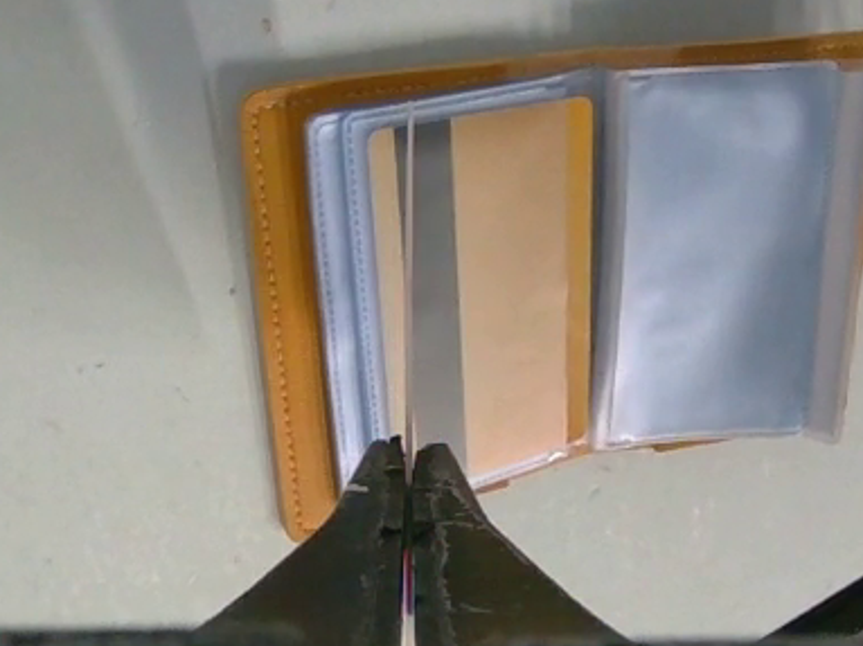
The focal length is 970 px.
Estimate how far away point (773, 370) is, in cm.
24.5
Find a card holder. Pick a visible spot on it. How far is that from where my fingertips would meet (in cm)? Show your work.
Where the fingertips would meet: at (413, 467), depth ≈ 14.9 cm
Card holder: at (699, 145), depth ≈ 21.8 cm
Ahead = object depth − fingertip depth = 21.8 − 14.9 = 6.9 cm
Right of the fingertips ≈ 6.4 cm
Down from the fingertips ≈ -6.4 cm
Straight-line distance = √(ahead² + right² + down²) = √(6.9² + 6.4² + (-6.4)²) = 11.4 cm
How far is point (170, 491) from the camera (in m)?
0.208
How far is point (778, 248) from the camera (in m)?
0.232
